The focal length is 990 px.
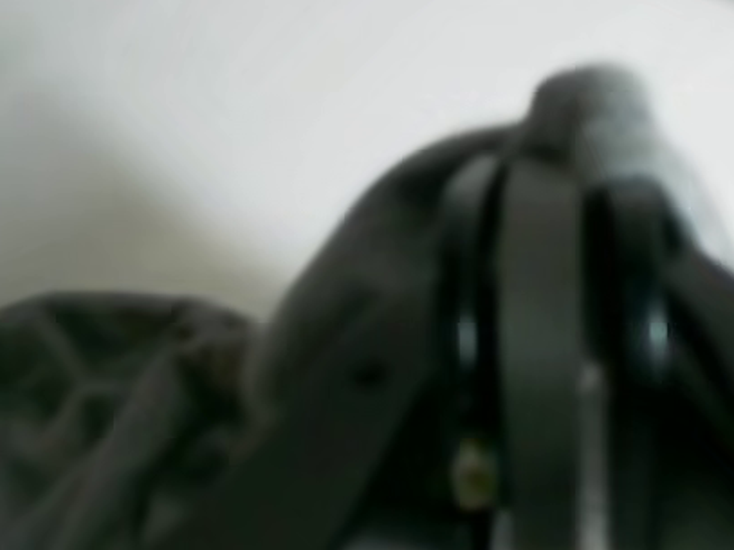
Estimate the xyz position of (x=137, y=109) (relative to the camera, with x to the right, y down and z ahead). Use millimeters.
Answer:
(-114, -86, 552)

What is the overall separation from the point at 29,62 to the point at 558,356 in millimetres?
534

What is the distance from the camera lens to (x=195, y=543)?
0.232 feet

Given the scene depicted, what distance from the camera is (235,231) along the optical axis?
50.6cm

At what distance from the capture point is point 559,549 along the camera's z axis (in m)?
0.094

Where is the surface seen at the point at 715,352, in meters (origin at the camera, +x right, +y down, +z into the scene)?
(0.031, 0.007, 0.083)

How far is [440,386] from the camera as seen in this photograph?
0.291ft

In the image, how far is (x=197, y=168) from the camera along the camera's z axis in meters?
0.528

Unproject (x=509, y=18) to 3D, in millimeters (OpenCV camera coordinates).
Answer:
(84, -148, 569)

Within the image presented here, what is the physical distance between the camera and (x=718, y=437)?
0.258ft

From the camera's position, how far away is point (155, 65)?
1.862 feet

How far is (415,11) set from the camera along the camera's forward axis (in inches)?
22.70

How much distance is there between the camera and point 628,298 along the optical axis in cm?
9.2

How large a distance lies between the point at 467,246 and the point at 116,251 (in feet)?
1.392
